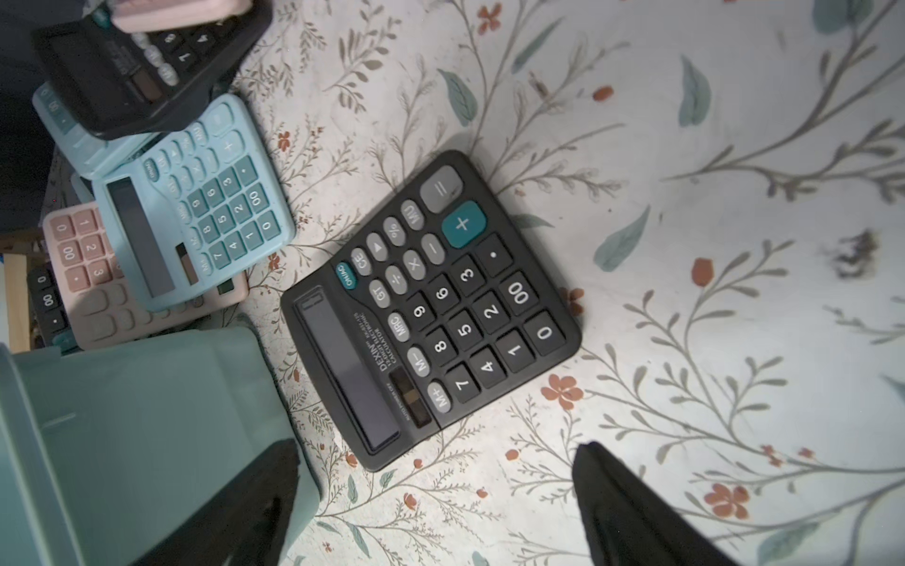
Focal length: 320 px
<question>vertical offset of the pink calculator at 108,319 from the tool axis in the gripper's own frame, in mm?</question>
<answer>down 66mm</answer>
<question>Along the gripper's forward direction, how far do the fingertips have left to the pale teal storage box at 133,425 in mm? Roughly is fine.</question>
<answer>about 73mm</answer>
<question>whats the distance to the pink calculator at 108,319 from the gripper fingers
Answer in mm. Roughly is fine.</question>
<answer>about 339mm</answer>
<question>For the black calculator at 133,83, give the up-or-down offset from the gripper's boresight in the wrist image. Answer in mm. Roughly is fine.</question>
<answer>up 102mm</answer>
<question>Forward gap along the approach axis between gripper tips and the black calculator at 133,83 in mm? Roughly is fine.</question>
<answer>about 199mm</answer>
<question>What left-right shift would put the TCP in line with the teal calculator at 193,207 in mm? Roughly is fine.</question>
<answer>left 202mm</answer>
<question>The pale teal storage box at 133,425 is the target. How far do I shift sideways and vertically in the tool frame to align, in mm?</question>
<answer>left 189mm / down 76mm</answer>
